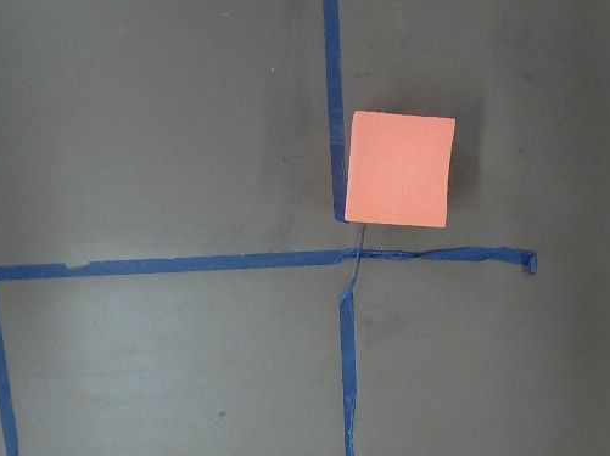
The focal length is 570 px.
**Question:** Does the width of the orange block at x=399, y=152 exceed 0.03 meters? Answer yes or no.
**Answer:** yes

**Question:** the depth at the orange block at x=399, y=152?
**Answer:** about 32.4 centimeters

